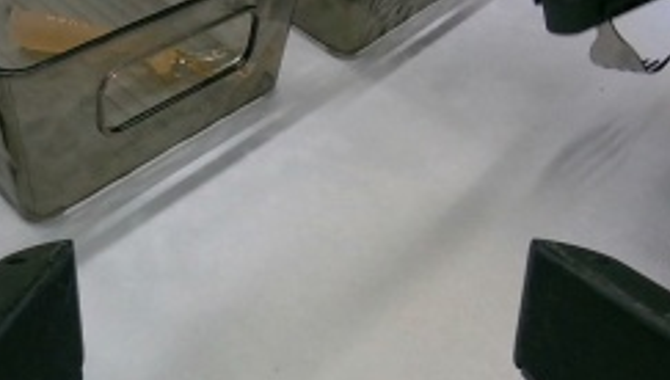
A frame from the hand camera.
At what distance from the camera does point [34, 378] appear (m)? 0.07 metres from the camera.
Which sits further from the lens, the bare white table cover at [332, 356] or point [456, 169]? Farther: point [456, 169]
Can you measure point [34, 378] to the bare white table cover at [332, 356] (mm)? About 160 millimetres apart.
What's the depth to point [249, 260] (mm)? Roughly 243 millimetres.
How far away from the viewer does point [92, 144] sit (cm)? Looks like 22 centimetres.
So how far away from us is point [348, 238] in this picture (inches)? Close to 10 inches.
